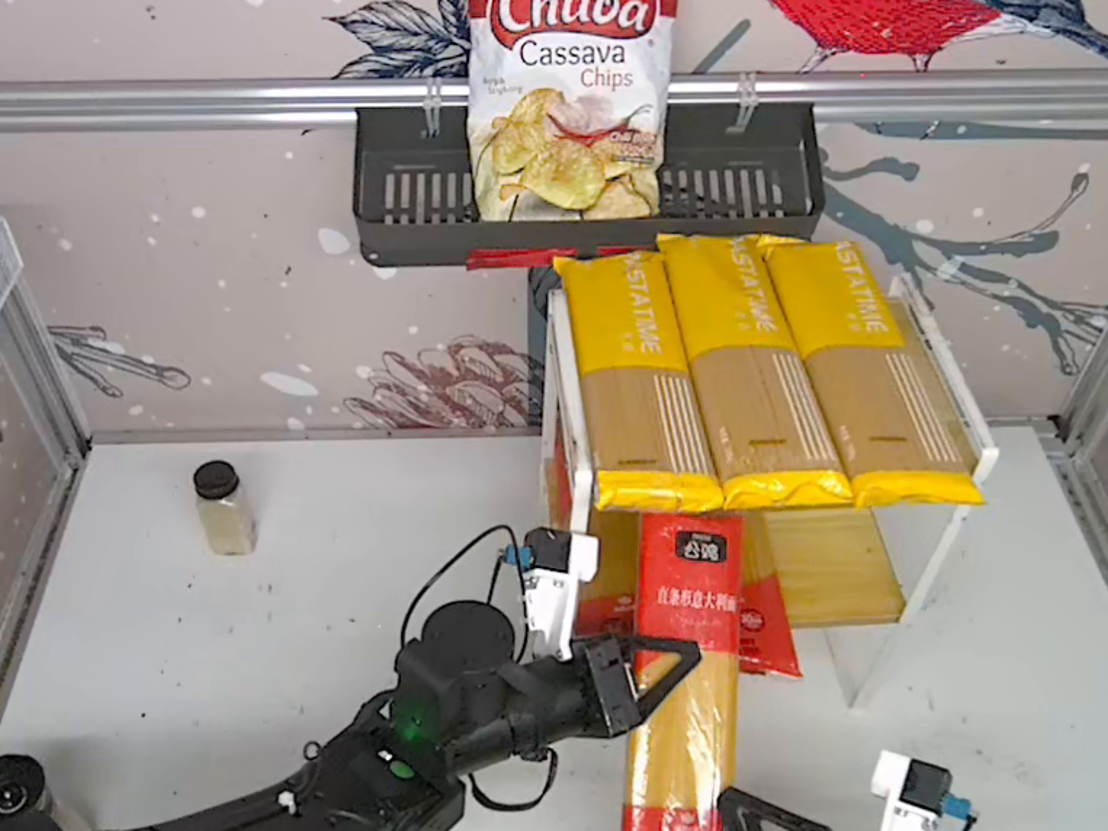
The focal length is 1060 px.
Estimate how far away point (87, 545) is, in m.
1.152
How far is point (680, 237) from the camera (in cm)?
88.5
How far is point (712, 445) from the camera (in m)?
0.747
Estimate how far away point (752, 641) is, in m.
0.830
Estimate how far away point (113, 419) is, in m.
1.264
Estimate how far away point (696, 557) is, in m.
0.764
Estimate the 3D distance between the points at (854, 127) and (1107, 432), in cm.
51.6
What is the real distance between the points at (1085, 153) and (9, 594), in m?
1.199
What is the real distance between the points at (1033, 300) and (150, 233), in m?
0.944
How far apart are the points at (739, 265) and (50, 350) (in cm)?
77.3
